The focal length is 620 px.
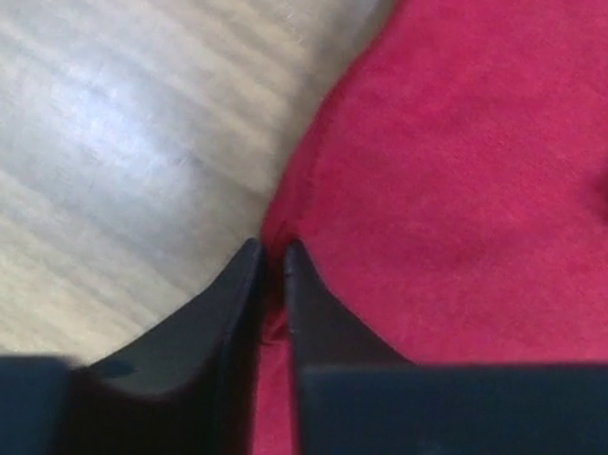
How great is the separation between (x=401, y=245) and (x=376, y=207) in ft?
0.039

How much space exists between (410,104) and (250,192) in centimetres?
4.3

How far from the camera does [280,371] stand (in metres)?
0.075

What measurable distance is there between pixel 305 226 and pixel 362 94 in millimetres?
34

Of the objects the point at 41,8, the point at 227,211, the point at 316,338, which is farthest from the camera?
the point at 227,211

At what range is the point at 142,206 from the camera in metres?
0.148

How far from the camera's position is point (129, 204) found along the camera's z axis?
0.484ft

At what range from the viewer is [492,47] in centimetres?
13.4

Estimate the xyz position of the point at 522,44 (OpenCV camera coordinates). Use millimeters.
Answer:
(48, -41, 134)

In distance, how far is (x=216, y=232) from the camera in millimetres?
151

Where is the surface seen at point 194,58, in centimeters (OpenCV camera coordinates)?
(-2.4, -3.8, 13.4)

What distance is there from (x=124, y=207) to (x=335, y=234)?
51 mm

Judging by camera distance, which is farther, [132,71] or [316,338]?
[132,71]

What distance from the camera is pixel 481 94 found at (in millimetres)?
138

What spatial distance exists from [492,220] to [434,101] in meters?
0.033

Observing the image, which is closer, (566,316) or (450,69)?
(450,69)

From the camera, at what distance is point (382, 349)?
8.4 cm

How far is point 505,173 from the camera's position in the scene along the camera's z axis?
145 mm

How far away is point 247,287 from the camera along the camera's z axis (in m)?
0.111

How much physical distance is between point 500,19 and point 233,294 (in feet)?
0.272

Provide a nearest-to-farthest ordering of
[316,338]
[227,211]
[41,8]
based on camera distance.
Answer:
[316,338], [41,8], [227,211]

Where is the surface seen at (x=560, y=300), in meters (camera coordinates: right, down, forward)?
(0.065, 0.018, 0.159)

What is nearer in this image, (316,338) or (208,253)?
(316,338)
